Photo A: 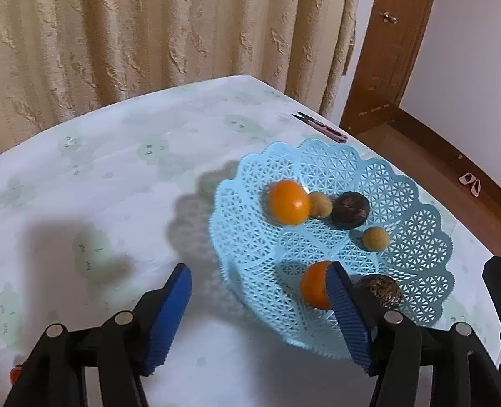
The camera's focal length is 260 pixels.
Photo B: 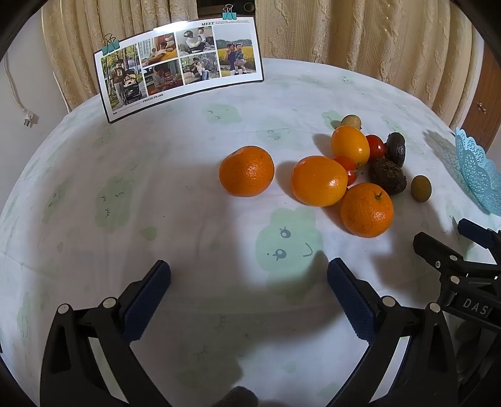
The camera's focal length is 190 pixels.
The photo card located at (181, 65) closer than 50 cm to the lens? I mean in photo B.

yes

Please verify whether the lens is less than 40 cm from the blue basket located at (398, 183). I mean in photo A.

yes

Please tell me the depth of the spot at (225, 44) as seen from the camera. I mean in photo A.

65.6 cm

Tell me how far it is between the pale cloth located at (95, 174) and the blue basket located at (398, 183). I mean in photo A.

35.4 cm

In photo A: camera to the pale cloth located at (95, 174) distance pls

27.6 cm

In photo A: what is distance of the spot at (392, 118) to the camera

208.5 cm

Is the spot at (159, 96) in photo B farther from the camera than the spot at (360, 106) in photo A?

no

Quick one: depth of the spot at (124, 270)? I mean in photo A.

20.3 cm

